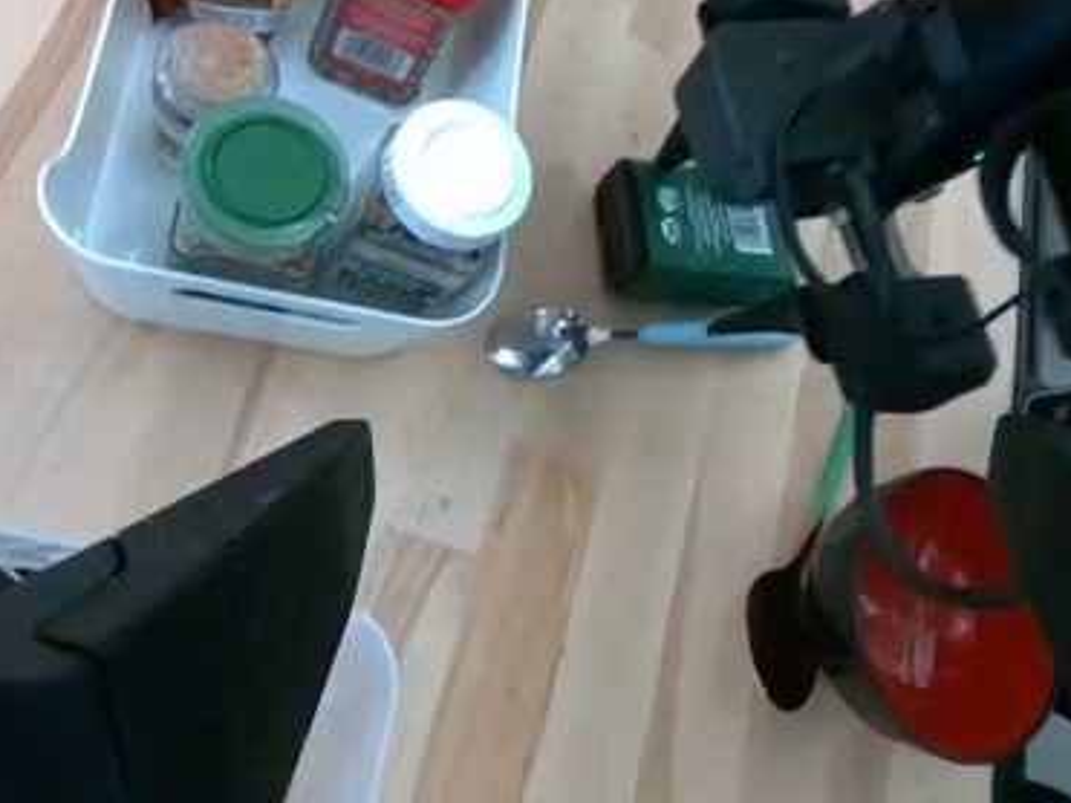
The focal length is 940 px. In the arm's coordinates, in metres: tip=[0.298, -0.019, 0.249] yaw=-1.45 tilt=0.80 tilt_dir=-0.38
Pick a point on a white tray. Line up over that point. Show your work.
White tray: at (108, 180)
Where the gripper would land: (307, 562)
Error right in the picture: about -0.084 m
Error up in the picture: about 0.131 m
Picture right, in the arm's axes = (cos(yaw), sin(yaw)) = (cos(-1.45), sin(-1.45)) = (0.121, -0.993)
Picture up, in the arm's axes = (-sin(yaw), cos(yaw)) = (0.993, 0.121)
Move = error right * picture right + error up * picture up = -0.084 * (0.121, -0.993) + 0.131 * (0.993, 0.121) = (0.120, 0.099) m
Target = tip + move = (0.298, -0.019) + (0.120, 0.099) = (0.418, 0.080) m
Distance to move = sqrt(0.120^2 + 0.099^2) = 0.156 m
Lined up to begin with (within 0.02 m)? 0.156 >= 0.02, so no
